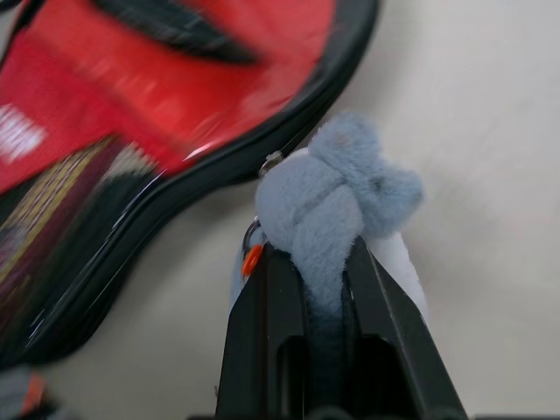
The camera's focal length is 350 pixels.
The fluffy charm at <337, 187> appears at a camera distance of 0.079 m.
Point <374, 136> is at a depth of 0.084 m.
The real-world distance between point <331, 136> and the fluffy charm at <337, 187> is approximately 0.014 m.
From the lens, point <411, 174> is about 0.088 m away.
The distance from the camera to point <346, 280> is 0.068 m.
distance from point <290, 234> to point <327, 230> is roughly 0.008 m
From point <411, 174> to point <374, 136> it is 0.014 m.
